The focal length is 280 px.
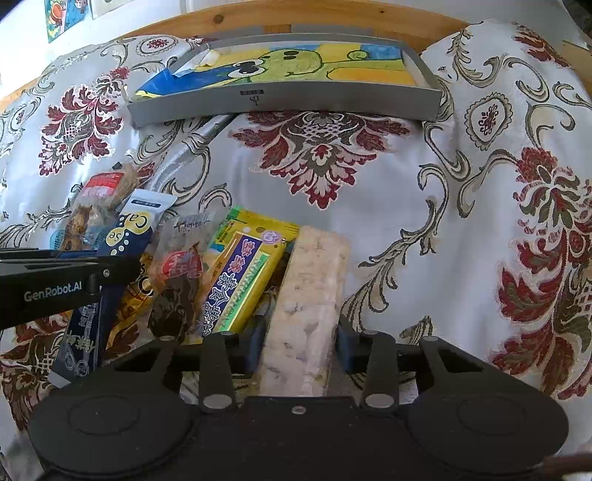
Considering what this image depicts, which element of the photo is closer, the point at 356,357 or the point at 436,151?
the point at 356,357

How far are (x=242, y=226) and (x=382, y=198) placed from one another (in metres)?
0.107

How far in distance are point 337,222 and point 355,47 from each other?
1.168 feet

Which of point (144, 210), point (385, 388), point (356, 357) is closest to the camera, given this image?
point (385, 388)

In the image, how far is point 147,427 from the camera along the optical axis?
4.2cm

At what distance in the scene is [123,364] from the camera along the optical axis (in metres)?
0.067

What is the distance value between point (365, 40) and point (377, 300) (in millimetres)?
433

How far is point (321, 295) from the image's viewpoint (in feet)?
0.440

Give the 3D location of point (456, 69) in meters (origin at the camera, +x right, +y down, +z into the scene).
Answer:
(0.193, -0.229, 0.242)

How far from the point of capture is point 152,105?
0.252 metres

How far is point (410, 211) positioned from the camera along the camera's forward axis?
0.668ft

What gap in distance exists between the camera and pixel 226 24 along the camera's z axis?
0.357 m

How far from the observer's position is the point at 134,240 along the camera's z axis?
6.92 inches

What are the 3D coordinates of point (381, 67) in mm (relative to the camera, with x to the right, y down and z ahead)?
(120, -275, 325)

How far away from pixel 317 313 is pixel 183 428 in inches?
3.54

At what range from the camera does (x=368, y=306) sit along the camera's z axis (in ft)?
0.557

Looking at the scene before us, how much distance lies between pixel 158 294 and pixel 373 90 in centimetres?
24.5

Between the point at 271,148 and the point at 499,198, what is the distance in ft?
0.630

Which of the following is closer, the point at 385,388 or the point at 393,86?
the point at 385,388

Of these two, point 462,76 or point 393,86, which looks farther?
point 462,76

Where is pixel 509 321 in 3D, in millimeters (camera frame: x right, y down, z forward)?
(120, 38, 122)

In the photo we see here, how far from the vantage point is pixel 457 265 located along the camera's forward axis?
155 millimetres

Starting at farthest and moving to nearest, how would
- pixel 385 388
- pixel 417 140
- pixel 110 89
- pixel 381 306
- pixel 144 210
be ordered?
pixel 110 89 > pixel 417 140 > pixel 144 210 > pixel 381 306 > pixel 385 388
